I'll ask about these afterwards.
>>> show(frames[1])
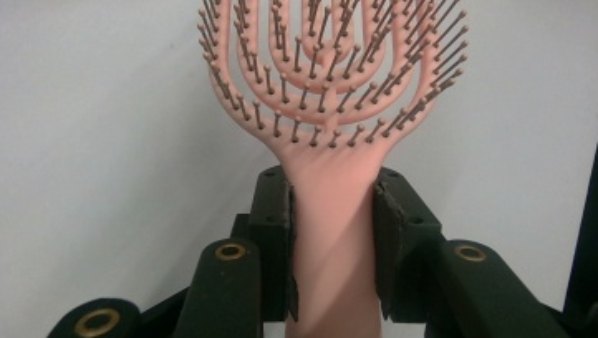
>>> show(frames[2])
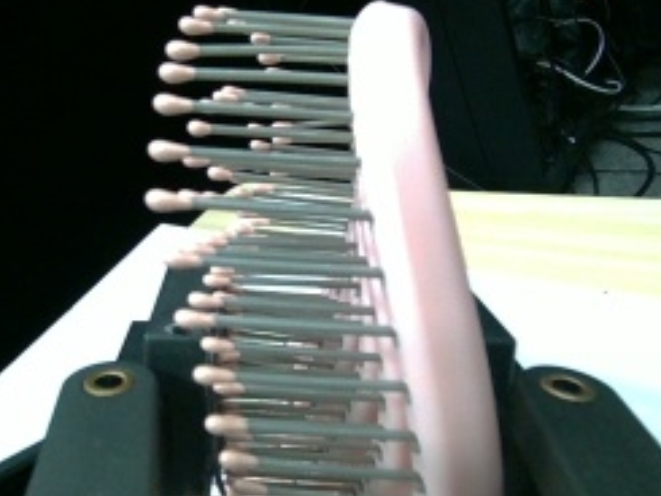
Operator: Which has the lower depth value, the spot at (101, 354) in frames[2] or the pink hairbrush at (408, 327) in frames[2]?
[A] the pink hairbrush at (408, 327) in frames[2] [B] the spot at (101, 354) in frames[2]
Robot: [A] the pink hairbrush at (408, 327) in frames[2]
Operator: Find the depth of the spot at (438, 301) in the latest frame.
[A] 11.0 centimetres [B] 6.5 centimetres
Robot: [B] 6.5 centimetres
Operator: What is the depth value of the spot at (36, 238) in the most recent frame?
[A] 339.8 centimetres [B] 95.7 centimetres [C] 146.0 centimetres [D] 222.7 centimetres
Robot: [B] 95.7 centimetres
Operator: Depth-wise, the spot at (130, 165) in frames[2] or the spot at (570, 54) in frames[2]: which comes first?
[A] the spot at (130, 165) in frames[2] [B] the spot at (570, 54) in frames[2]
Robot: [A] the spot at (130, 165) in frames[2]
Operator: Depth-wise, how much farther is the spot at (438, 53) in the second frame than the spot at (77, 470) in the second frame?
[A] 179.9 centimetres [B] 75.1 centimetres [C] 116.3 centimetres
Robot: [C] 116.3 centimetres
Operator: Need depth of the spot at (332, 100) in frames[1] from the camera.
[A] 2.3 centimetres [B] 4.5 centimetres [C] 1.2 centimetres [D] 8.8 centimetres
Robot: [D] 8.8 centimetres
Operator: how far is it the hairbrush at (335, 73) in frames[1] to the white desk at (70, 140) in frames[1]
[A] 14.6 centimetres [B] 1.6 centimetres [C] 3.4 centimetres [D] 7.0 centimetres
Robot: [A] 14.6 centimetres
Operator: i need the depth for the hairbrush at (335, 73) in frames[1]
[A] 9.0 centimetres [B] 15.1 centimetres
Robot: [A] 9.0 centimetres
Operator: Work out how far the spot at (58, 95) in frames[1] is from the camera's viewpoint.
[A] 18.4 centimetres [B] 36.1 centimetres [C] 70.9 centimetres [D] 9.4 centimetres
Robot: [A] 18.4 centimetres
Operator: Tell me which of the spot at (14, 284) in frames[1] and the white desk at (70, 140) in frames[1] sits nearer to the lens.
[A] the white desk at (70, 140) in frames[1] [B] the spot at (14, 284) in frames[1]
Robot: [B] the spot at (14, 284) in frames[1]
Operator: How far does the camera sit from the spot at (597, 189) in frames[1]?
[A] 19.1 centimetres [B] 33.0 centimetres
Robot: [A] 19.1 centimetres
